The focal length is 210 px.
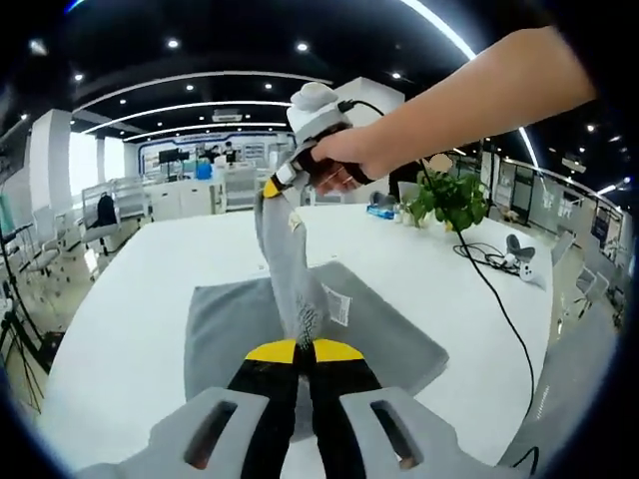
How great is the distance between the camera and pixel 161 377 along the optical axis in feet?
0.606

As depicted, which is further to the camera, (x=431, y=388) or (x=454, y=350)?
(x=454, y=350)

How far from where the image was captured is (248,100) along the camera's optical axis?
14.138ft

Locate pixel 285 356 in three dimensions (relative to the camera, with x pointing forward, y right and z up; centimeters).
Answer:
(8.8, -1.3, -5.3)

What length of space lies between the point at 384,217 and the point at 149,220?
2.654 metres

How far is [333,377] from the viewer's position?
2.86 inches

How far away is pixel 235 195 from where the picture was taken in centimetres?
246.1

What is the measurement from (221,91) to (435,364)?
5488 millimetres

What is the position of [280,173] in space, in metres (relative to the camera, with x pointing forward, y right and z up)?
(0.295, -0.049, 0.102)

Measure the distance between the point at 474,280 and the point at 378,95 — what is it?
3768 millimetres

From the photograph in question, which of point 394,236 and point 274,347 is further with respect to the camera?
point 394,236

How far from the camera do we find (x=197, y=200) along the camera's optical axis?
2255mm

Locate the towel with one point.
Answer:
(300, 290)

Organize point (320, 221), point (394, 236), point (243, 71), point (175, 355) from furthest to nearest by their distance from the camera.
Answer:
1. point (243, 71)
2. point (320, 221)
3. point (394, 236)
4. point (175, 355)

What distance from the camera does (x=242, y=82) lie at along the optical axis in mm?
3378

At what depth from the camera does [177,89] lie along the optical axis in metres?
2.923

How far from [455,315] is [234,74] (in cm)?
446.0

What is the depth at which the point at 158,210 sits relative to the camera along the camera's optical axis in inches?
81.88
